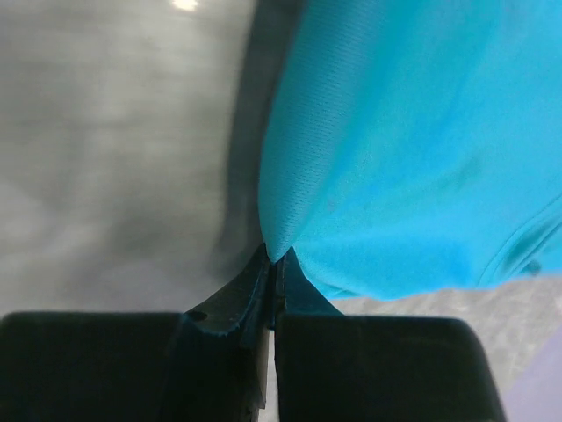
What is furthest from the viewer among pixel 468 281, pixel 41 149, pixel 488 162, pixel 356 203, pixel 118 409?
pixel 468 281

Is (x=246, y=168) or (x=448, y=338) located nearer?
(x=448, y=338)

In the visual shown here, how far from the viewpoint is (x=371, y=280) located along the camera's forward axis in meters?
0.197

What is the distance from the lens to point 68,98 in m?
0.104

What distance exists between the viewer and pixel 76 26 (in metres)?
0.097

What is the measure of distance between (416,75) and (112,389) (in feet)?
0.505

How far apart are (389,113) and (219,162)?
0.247 ft

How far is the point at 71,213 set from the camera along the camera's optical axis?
11.8 cm

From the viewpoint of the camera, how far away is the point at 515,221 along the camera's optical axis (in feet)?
0.788

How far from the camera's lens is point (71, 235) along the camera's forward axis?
121 mm

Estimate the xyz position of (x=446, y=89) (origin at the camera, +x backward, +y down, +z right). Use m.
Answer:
(-0.157, -0.055, 0.073)

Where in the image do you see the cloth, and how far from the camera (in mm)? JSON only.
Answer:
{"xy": [421, 149], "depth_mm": 168}

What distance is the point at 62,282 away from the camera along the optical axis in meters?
0.127

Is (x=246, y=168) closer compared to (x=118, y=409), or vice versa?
(x=118, y=409)

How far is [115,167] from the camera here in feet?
0.387

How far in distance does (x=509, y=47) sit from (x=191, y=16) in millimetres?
147

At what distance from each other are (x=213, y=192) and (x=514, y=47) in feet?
0.513

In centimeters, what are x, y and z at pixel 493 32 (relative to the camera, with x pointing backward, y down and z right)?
(-15.2, -7.9, 9.2)
